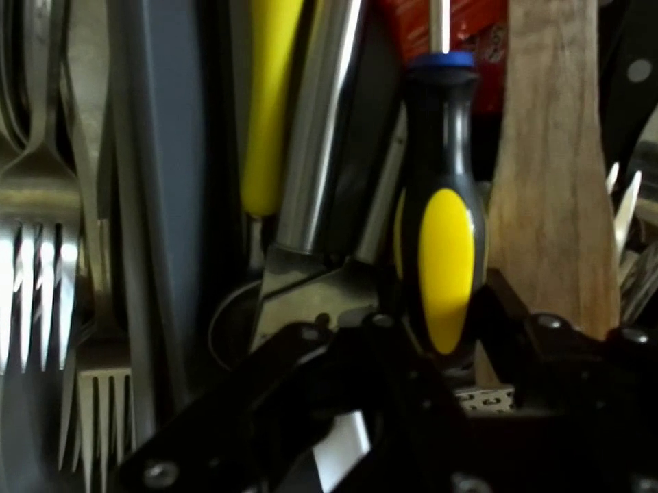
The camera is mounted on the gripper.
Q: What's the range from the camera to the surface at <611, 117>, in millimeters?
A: 171 millimeters from the camera.
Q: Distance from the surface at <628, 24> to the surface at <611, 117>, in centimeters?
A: It's about 2.9 centimeters.
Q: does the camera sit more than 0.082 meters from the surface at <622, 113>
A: yep
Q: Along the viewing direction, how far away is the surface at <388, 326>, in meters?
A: 0.124 meters or so.
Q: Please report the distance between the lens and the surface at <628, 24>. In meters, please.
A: The depth is 0.161 meters.
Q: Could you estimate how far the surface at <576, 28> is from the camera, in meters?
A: The surface at <576, 28> sits about 0.142 meters away.
